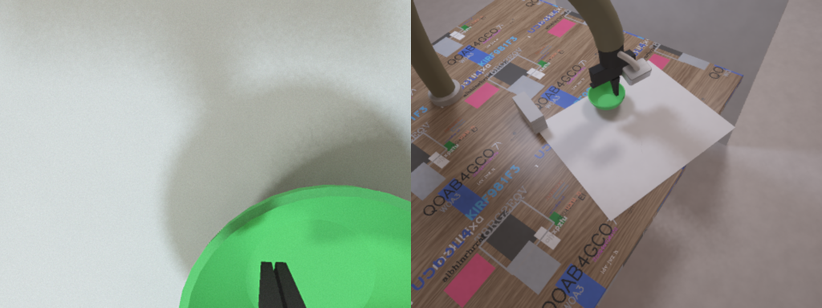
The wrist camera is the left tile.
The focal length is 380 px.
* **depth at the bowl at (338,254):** 6 inches.
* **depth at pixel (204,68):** 6 inches.
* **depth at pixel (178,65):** 6 inches.
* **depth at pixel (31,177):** 6 inches.
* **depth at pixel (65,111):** 6 inches.
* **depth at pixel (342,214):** 6 inches.
